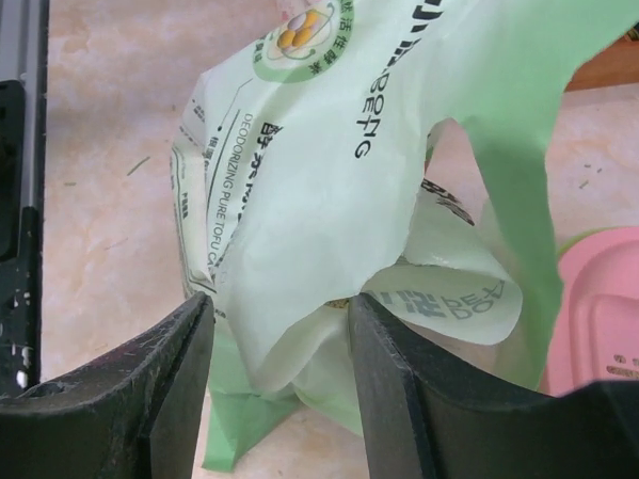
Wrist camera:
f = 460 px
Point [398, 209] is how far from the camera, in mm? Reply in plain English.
Looks like 136 mm.
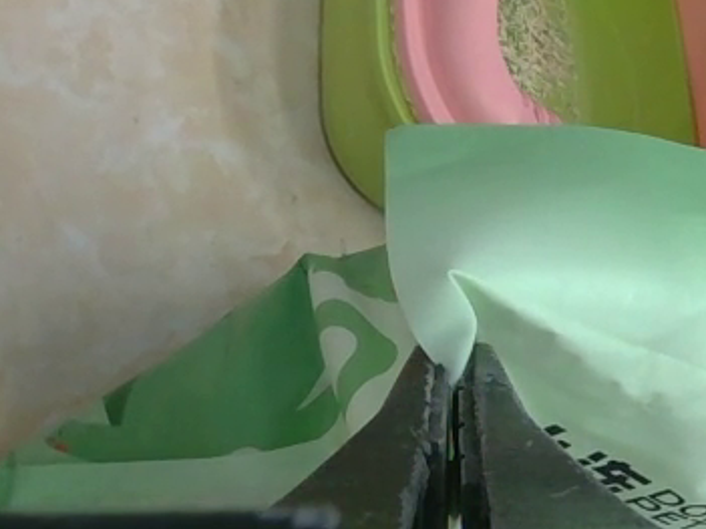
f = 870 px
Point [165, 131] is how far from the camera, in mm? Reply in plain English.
Looks like 406 mm.
